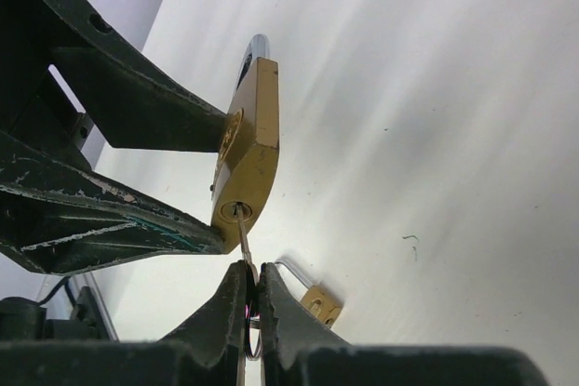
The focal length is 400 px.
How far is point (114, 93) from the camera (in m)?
0.177
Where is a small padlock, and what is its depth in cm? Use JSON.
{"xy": [324, 306], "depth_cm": 27.9}
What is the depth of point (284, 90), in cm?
37.7
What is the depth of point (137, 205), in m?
0.145
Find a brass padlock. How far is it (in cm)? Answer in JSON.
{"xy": [247, 163], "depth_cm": 13.5}
